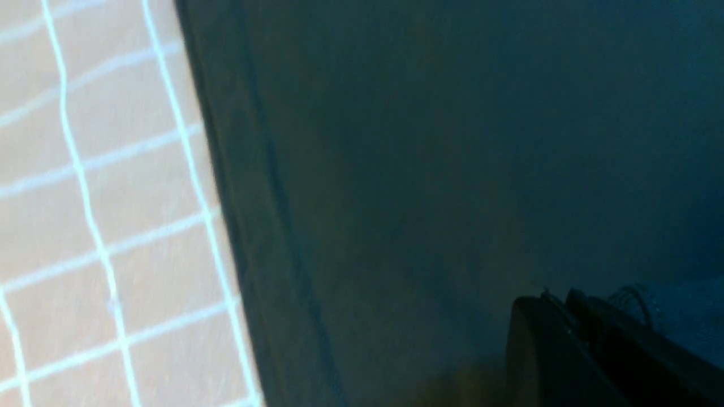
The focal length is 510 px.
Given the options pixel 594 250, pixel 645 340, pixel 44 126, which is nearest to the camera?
pixel 645 340

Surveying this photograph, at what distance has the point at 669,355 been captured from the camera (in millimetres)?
93

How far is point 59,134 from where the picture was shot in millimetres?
237

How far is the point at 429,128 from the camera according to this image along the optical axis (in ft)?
0.712

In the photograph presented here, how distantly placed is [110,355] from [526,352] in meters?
0.184

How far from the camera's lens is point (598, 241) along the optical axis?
20.4cm

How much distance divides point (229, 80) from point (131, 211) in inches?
2.87

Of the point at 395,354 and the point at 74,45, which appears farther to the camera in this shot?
the point at 74,45

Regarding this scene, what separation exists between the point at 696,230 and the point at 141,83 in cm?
24.5

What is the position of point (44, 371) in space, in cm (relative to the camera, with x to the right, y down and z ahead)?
(-13.7, 7.0, 22.1)

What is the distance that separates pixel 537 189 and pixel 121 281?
18.1 cm

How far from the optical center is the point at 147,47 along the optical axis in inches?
9.43

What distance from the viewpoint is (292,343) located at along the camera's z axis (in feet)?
0.684

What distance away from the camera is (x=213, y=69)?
231 millimetres

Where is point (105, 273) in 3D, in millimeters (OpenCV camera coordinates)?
(-113, 28, 225)

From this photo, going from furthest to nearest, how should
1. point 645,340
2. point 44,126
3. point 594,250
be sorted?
1. point 44,126
2. point 594,250
3. point 645,340

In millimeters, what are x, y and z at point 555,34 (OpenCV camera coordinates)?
(81, -75, 218)

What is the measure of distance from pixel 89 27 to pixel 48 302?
0.423 feet

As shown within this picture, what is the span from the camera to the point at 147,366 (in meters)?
0.217

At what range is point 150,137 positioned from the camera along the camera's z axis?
23.3cm

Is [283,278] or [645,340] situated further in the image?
[283,278]

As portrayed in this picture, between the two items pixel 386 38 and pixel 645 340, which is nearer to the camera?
pixel 645 340

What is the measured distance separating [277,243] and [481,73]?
0.113m
